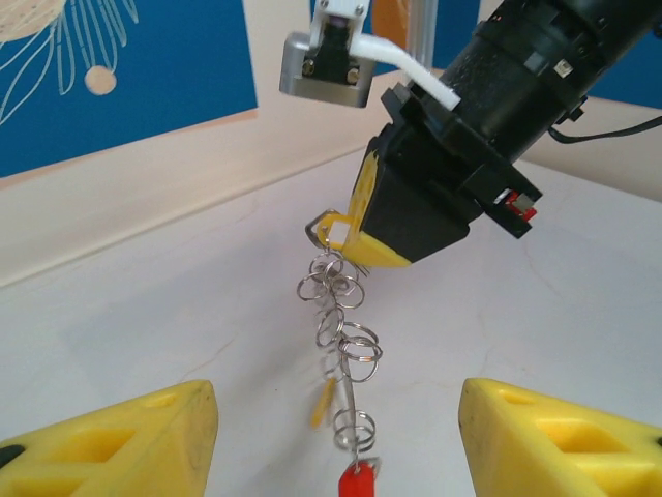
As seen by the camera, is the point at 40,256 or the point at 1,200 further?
the point at 40,256

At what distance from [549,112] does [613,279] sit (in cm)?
40.7

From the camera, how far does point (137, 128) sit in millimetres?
589

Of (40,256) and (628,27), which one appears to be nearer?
(628,27)

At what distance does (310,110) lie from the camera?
77.6 cm

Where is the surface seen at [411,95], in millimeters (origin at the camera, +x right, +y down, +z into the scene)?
(40, -77, 205)

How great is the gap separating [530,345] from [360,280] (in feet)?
0.66

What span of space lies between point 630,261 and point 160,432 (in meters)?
0.60

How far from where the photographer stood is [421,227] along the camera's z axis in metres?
0.21

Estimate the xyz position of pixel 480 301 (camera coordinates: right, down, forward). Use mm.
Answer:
(171, 62, 467)

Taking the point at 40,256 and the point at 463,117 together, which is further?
the point at 40,256

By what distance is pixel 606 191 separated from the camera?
0.66 m

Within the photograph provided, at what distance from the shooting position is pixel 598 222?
0.59 m

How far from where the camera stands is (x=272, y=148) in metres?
0.76

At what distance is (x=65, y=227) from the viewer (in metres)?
0.58

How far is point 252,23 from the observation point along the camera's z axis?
63.1 centimetres

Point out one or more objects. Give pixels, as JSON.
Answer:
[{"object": "red tag", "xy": [356, 481]}]

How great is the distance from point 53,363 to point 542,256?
58.7cm
